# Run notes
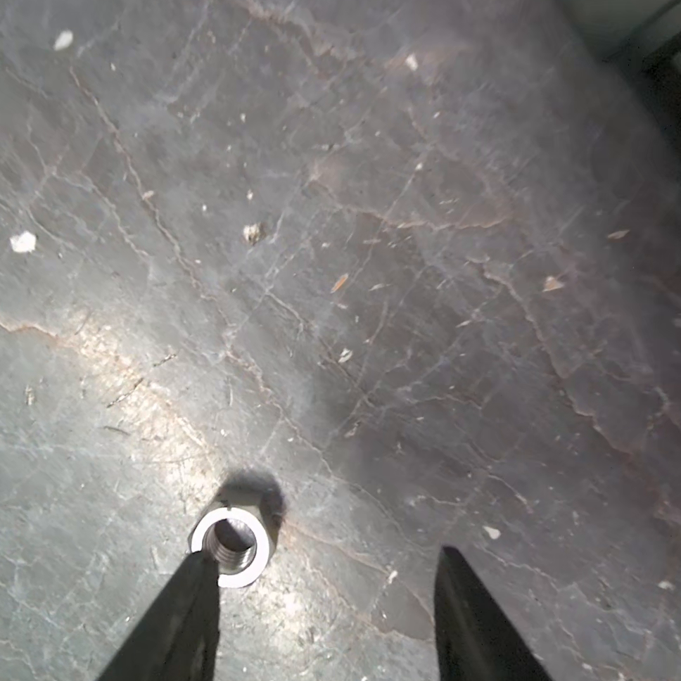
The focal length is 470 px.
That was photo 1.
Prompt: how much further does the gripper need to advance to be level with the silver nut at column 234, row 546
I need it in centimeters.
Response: Around 4.3 cm.

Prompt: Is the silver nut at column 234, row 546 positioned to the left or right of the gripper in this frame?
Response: Left.

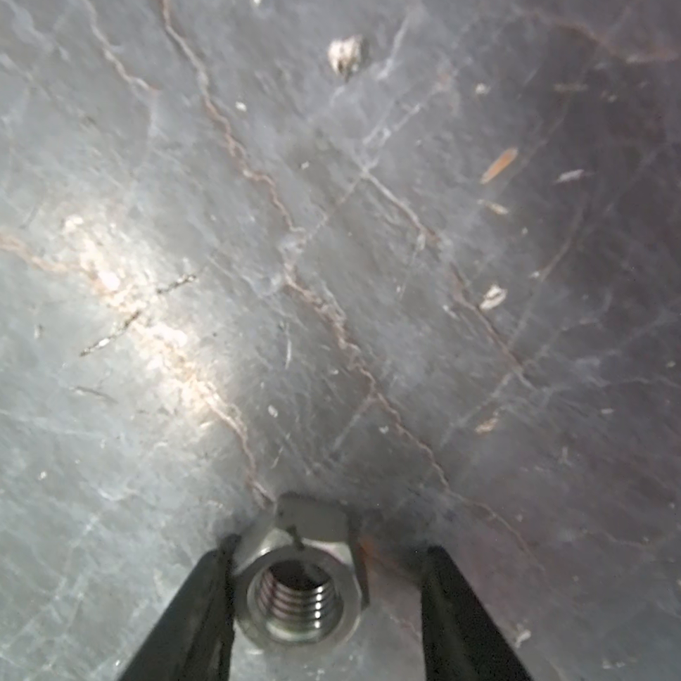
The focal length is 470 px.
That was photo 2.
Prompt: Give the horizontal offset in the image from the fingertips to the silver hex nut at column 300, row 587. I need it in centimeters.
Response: 0.4 cm to the left.

